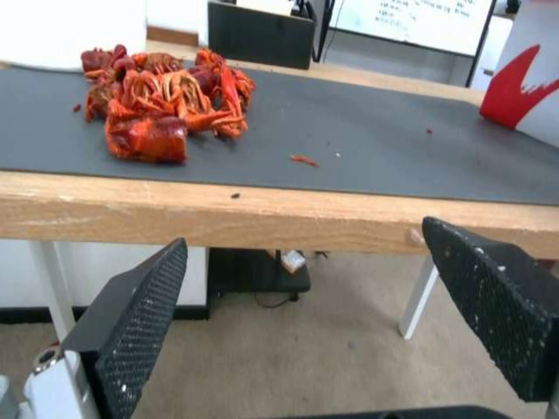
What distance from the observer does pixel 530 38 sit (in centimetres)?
42.8

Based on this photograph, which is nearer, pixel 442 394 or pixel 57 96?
pixel 57 96

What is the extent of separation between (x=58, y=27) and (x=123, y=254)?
0.729 metres

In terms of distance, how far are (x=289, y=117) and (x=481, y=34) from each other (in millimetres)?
3195

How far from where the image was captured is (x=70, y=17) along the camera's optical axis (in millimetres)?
305

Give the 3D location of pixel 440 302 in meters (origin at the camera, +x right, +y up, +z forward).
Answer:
(0.767, -0.323, 1.340)

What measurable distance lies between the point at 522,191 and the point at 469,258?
0.233 metres

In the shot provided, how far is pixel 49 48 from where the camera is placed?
311mm

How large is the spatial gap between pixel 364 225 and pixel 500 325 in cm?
11.0

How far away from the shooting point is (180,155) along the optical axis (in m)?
0.193

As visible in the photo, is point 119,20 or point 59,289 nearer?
point 119,20

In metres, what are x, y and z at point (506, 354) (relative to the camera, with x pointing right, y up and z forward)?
(0.061, -0.029, 0.075)

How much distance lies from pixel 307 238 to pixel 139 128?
120 mm

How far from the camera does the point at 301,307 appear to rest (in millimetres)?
1196

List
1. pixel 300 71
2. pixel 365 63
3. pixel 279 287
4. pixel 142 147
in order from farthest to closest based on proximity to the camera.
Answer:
pixel 365 63, pixel 279 287, pixel 300 71, pixel 142 147

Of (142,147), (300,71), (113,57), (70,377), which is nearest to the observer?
(70,377)

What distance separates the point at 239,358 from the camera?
3.246 ft

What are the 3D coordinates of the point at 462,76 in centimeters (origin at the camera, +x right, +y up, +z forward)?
(190.9, 106.2, 293.3)

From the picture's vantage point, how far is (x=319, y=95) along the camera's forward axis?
43.5cm

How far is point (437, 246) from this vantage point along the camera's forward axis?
107 millimetres

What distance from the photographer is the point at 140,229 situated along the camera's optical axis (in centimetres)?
16.7

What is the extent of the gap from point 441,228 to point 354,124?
0.251m
